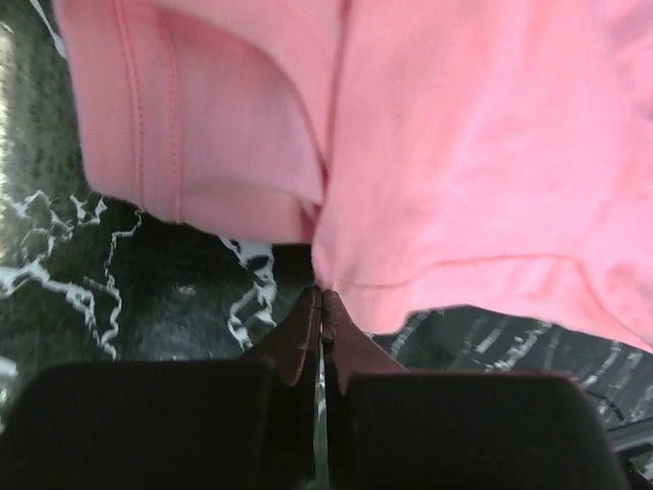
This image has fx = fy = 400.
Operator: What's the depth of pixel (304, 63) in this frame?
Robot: about 11.3cm
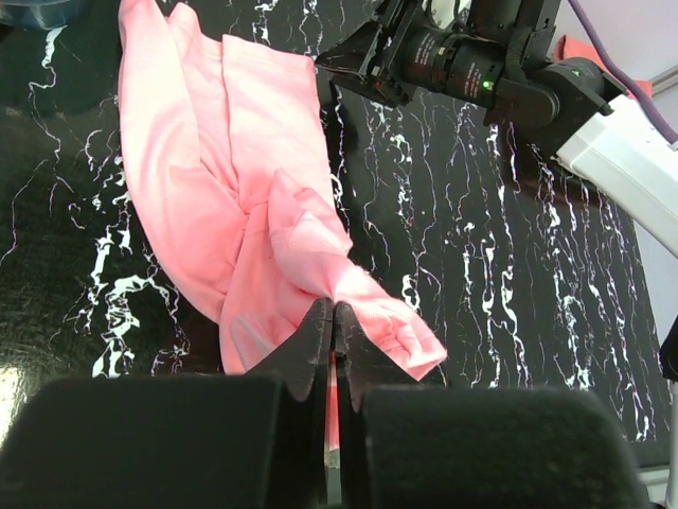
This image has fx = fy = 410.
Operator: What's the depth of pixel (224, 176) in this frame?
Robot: about 40.1cm
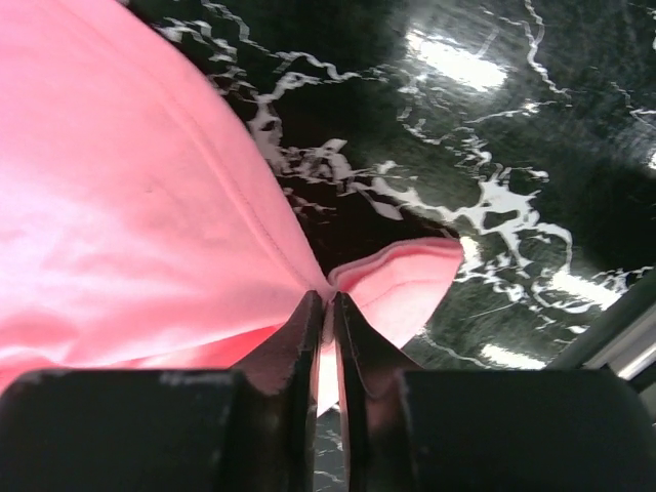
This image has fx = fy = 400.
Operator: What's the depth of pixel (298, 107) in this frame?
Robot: about 17.6cm
